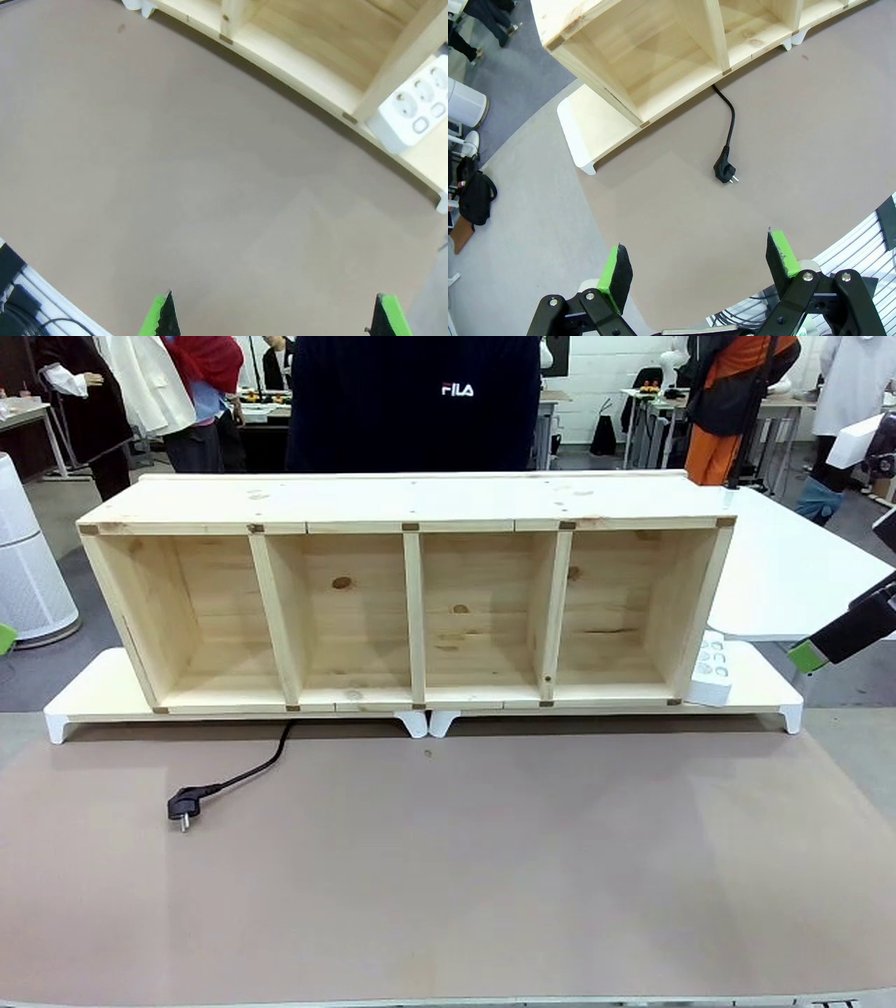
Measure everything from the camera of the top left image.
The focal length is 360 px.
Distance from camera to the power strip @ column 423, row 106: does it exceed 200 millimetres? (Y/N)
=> Y
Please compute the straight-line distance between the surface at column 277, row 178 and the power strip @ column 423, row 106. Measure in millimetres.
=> 219
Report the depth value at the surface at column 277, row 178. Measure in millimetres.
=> 477
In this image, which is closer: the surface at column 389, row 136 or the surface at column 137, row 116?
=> surface at column 389, row 136
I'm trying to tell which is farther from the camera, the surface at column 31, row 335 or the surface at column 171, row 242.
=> surface at column 31, row 335
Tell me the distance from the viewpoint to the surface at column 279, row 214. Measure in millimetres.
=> 464
